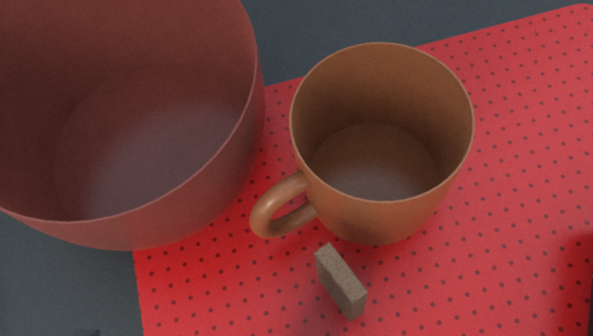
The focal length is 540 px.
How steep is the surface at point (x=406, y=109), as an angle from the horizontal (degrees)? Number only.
86
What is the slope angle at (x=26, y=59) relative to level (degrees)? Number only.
83
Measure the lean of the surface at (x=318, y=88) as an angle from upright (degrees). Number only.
1
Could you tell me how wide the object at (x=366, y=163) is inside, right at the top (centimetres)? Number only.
8.2
